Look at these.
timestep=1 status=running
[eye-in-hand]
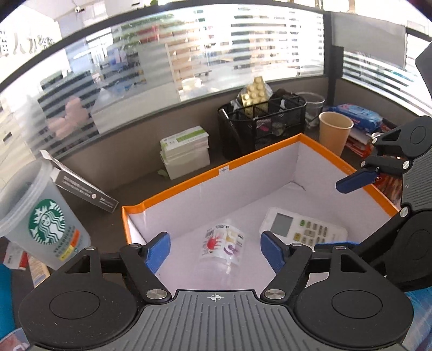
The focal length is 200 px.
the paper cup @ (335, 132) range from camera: 33 cm
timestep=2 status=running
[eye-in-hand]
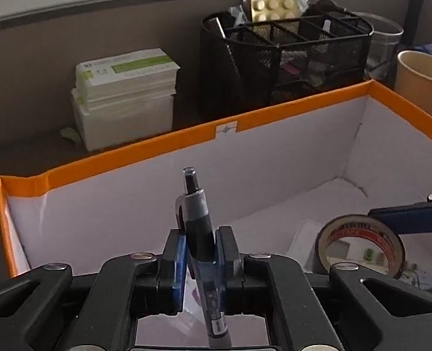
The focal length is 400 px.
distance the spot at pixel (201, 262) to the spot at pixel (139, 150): 11 cm
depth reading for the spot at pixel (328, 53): 39 cm
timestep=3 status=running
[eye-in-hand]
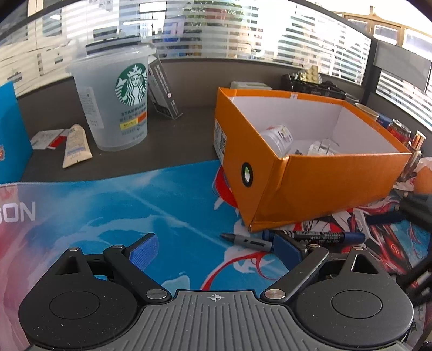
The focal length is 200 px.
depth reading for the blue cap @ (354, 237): 20 cm
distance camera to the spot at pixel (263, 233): 22 cm
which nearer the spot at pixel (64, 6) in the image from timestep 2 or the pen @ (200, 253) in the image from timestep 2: the pen @ (200, 253) in the image from timestep 2
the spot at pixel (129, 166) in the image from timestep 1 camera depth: 41 cm
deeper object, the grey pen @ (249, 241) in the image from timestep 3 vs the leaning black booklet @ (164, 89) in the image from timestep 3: the leaning black booklet
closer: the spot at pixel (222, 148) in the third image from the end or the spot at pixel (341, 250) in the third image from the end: the spot at pixel (341, 250) in the third image from the end
